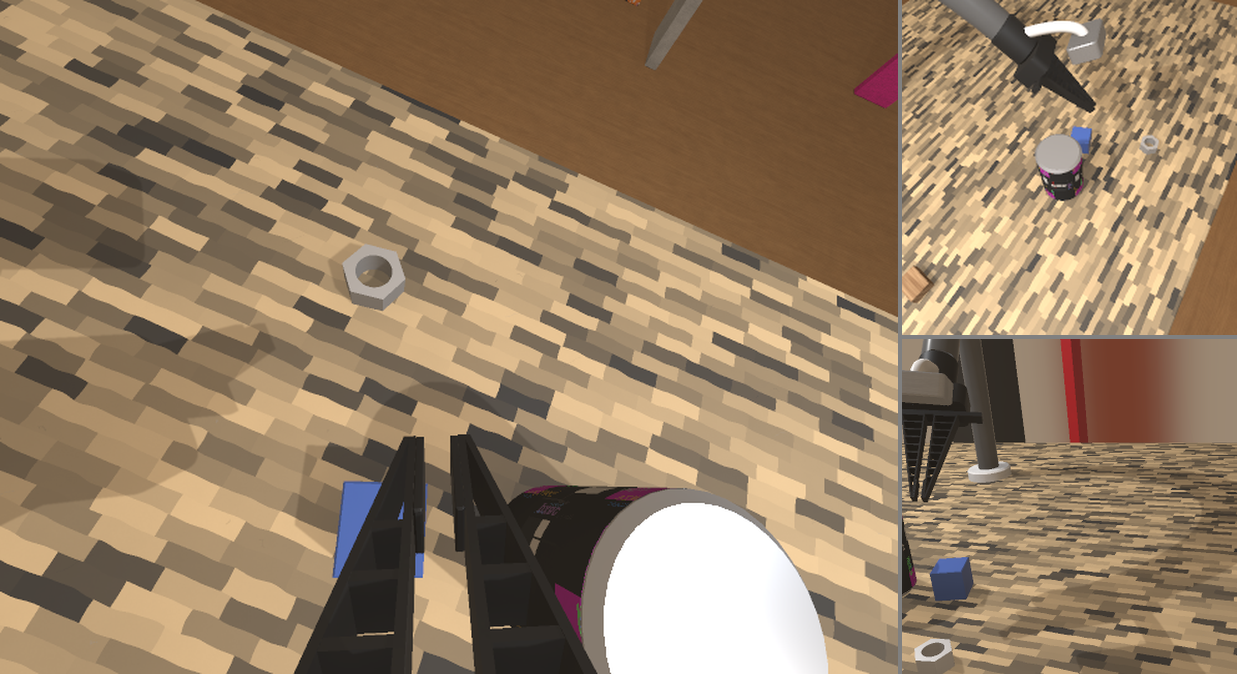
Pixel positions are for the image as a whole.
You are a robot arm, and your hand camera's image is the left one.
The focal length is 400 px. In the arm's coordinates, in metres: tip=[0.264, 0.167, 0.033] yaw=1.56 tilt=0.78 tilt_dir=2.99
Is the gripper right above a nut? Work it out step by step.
Nut: pixel (373, 262)
Spot straight below the gripper: (404, 470)
Offset right in the picture ≈ -0.018 m
Offset up in the picture ≈ 0.120 m
Picture right, in the arm's axes = (cos(yaw), sin(yaw)) = (cos(1.56), sin(1.56)) = (0.011, 1.000)
Picture up, in the arm's axes = (-sin(yaw), cos(yaw)) = (-1.000, 0.011)
Move = offset right · picture right + offset up · picture up = -0.018 · (0.011, 1.000) + 0.120 · (-1.000, 0.011) = (-0.120, -0.017) m
New position = tip + move = (0.264, 0.167) + (-0.120, -0.017) = (0.144, 0.150) m
Length of the move = √((-0.120)² + (-0.017)²) = 0.121 m
Lined up (within 0.02 m)? 0.121 ≥ 0.02, so no
